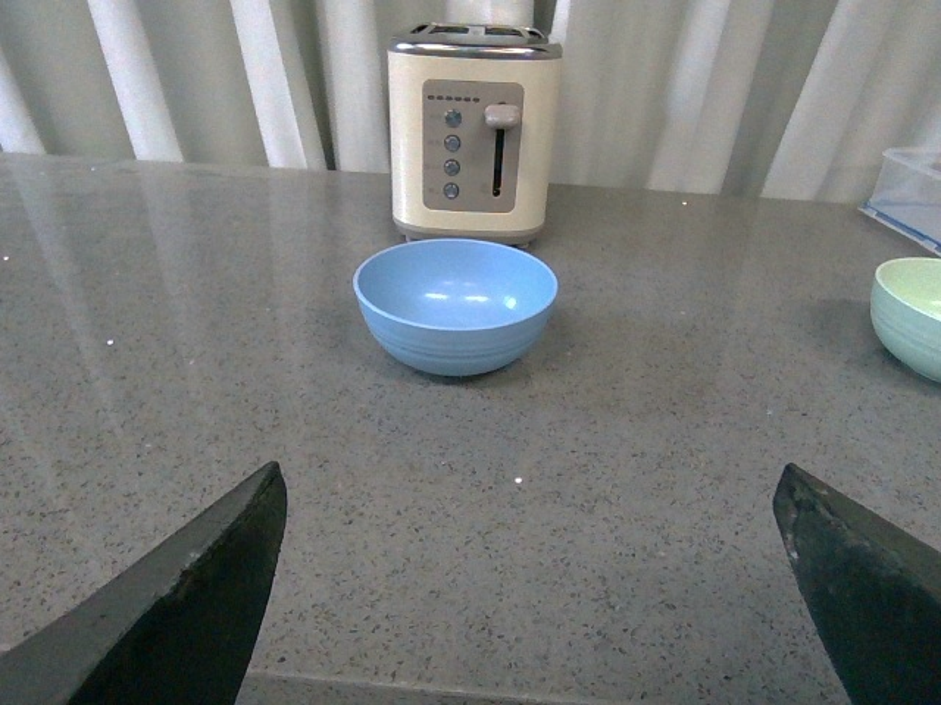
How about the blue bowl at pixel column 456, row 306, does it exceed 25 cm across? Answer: nope
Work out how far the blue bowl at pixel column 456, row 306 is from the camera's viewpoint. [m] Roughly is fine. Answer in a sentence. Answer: Seen from the camera, the blue bowl at pixel column 456, row 306 lies at a depth of 0.45 m.
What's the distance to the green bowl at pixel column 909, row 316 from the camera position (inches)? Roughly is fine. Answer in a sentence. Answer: The distance from the camera to the green bowl at pixel column 909, row 316 is 15 in.
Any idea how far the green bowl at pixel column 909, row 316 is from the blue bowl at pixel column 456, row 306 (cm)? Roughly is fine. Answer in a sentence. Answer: The green bowl at pixel column 909, row 316 and the blue bowl at pixel column 456, row 306 sit about 31 cm from each other.
